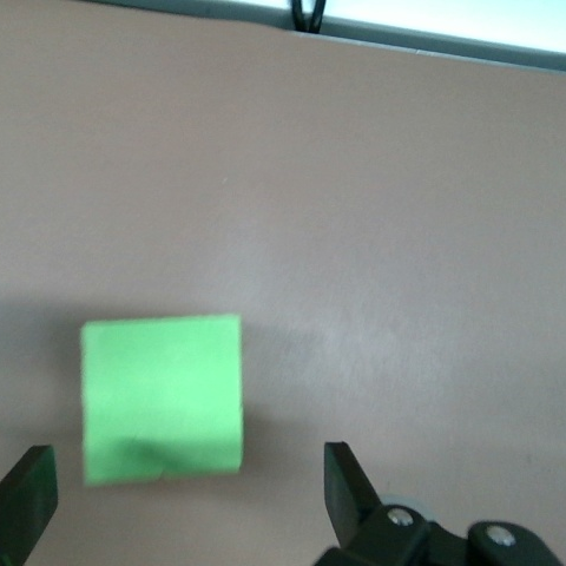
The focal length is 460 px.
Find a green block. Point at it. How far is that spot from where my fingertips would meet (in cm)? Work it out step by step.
Where the fingertips would meet: pixel (190, 451), depth ≈ 16.4 cm
Green block: pixel (162, 397), depth ≈ 17.1 cm
Forward = object depth - fingertip depth = 17.1 - 16.4 = 0.7 cm
Right of the fingertips ≈ -1.1 cm
Down from the fingertips ≈ -1.7 cm
Distance = sqrt(forward^2 + right^2 + down^2) = sqrt(0.7^2 + (-1.1)^2 + (-1.7)^2) = 2.1 cm
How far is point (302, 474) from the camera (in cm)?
22.8
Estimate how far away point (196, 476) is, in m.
0.226
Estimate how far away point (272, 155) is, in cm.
24.9
